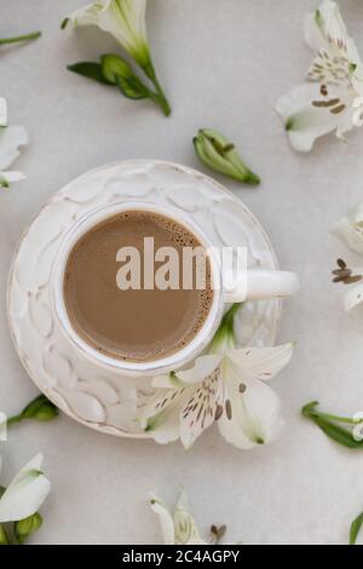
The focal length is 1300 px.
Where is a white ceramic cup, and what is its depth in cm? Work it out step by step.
Position in the image: (220, 297)
Edge pixels: (51, 287), (293, 294)
Span in pixels = sqrt((293 - 51)^2 + (294 - 287)^2) = 242 px
True span: about 11.8 cm
Depth = focal length * true span / span in pixels = 1300 * 11.8 / 242 = 63.4 cm
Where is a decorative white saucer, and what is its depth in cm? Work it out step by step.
Position in the image: (41, 251)
Edge pixels: (36, 384), (208, 178)
Span in pixels = sqrt((208 - 36)^2 + (384 - 178)^2) = 268 px
True span: about 14.2 cm
Depth = focal length * true span / span in pixels = 1300 * 14.2 / 268 = 68.9 cm
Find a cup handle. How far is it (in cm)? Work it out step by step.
Position in the image: (259, 285)
Edge pixels: (224, 287), (298, 282)
Span in pixels = sqrt((298 - 224)^2 + (287 - 282)^2) = 74 px
True span: about 3.6 cm
Depth = focal length * true span / span in pixels = 1300 * 3.6 / 74 = 63.2 cm
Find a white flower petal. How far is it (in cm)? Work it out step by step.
Position in the image: (249, 413)
Edge pixels: (245, 381), (254, 446)
Span in pixels = sqrt((254 - 245)^2 + (446 - 381)^2) = 66 px
True span: about 3.4 cm
Depth = focal length * true span / span in pixels = 1300 * 3.4 / 66 = 67.0 cm
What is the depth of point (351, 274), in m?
0.731
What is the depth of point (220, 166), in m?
0.723
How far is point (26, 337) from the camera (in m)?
0.693
